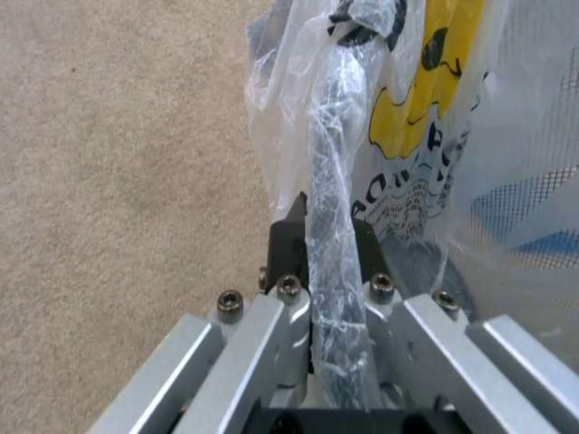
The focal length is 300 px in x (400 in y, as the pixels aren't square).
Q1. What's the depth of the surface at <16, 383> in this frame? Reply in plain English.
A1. Looks like 0.285 m.

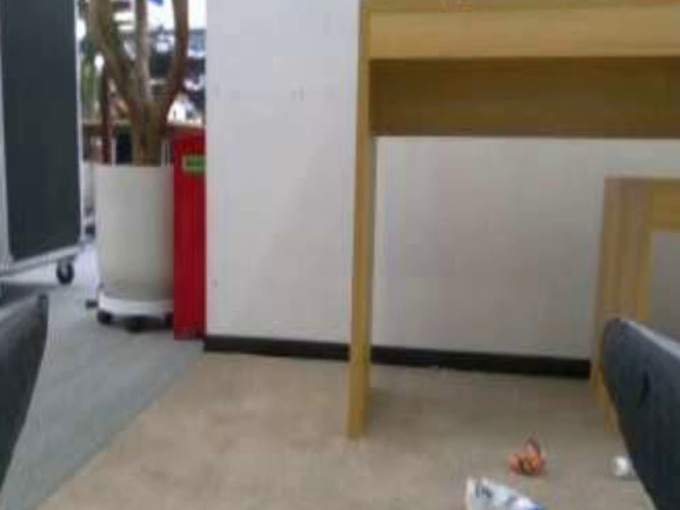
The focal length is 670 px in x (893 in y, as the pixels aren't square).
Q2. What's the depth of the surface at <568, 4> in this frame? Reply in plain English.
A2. Looks like 1.454 m.

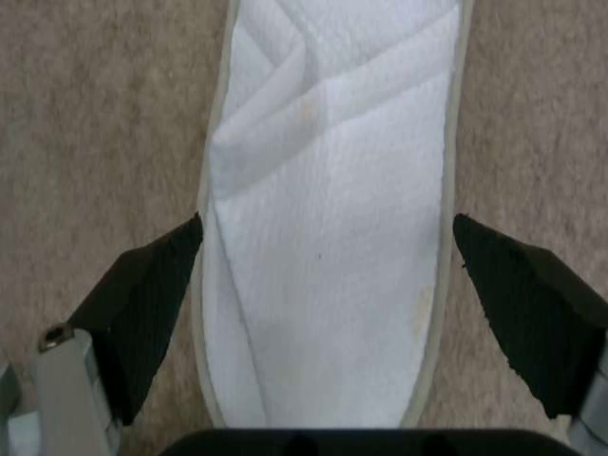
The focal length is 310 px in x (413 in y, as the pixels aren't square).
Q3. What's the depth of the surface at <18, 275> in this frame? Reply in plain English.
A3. Looks like 0.165 m.

